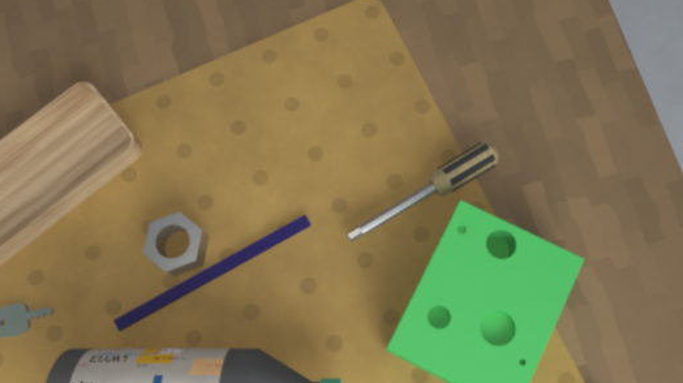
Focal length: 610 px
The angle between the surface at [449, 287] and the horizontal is 0 deg.
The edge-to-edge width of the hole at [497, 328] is 2.3 cm.
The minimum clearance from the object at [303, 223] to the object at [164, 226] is 0.4 cm.
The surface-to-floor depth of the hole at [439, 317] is 0.9 cm.
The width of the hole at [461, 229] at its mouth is 0.7 cm.
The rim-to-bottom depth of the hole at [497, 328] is 0.7 cm.
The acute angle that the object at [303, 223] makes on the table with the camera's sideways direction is 29 deg.
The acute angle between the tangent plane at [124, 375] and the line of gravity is 60 deg.
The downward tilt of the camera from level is 73 deg.
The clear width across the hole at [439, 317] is 1.5 cm.
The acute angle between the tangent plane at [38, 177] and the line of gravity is 90 deg.
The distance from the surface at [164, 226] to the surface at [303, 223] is 9.8 cm.
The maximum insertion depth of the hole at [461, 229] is 0.3 cm.
